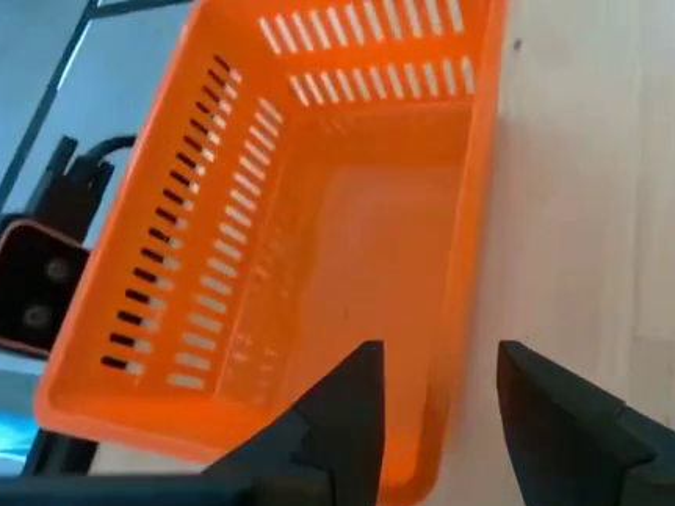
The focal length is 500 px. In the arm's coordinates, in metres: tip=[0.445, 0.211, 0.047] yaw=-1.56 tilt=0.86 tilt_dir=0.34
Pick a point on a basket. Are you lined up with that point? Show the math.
Basket: pixel (292, 235)
Going straight down, the gripper lands at: (446, 365)
Gap right in the image: about -0.073 m
Gap up in the image: about 0.072 m
Image right, in the arm's axes = (cos(yaw), sin(yaw)) = (cos(-1.56), sin(-1.56)) = (0.011, -1.000)
Image up, in the arm's axes = (-sin(yaw), cos(yaw)) = (1.000, 0.011)
Move = gap right * image right + gap up * image up = -0.073 * (0.011, -1.000) + 0.072 * (1.000, 0.011) = (0.071, 0.074) m
Goal = tip + move = (0.445, 0.211) + (0.071, 0.074) = (0.516, 0.285) m
Length of the move = sqrt(0.071^2 + 0.074^2) = 0.103 m
Lined up (within 0.02 m)? 0.103 >= 0.02, so no
